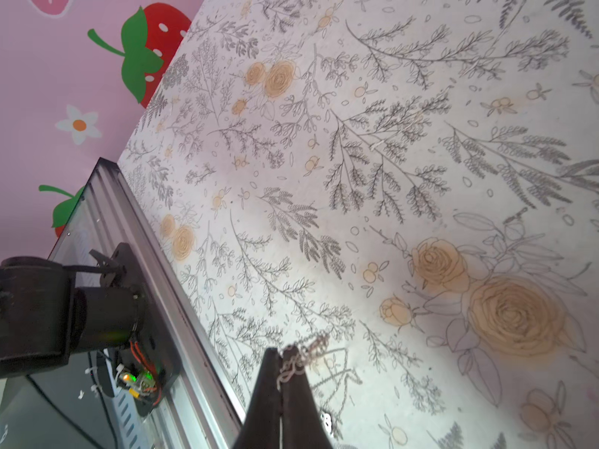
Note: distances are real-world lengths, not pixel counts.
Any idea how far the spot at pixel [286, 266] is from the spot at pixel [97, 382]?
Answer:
Best guess: 30.2 cm.
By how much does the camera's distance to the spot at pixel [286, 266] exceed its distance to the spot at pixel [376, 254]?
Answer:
Approximately 3.3 cm.
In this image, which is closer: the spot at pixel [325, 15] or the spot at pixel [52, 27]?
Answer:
The spot at pixel [325, 15] is closer.
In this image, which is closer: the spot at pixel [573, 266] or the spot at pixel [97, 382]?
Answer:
Pretty sure it's the spot at pixel [573, 266].
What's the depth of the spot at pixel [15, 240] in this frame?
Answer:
Its depth is about 42.3 cm.
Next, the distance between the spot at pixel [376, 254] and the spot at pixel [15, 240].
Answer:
Straight line: 62.5 cm.
